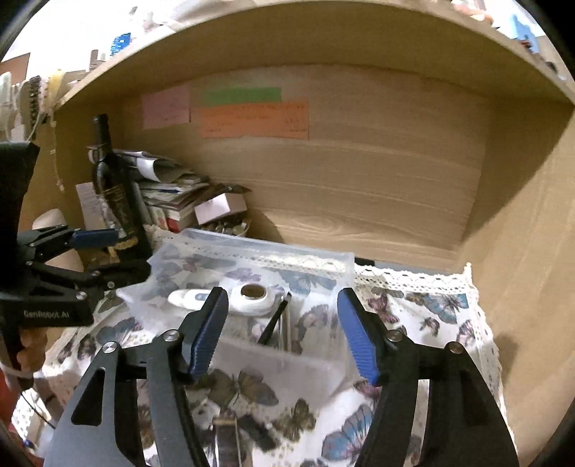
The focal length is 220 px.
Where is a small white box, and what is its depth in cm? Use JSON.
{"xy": [219, 207], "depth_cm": 36.7}
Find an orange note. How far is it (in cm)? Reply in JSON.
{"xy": [253, 119], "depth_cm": 34.4}
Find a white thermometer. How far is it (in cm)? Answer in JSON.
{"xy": [234, 298], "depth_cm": 26.7}
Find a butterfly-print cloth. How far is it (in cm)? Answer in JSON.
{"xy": [423, 309], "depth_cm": 27.4}
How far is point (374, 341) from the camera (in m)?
0.072
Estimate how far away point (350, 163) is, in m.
0.337
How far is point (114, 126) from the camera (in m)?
0.390
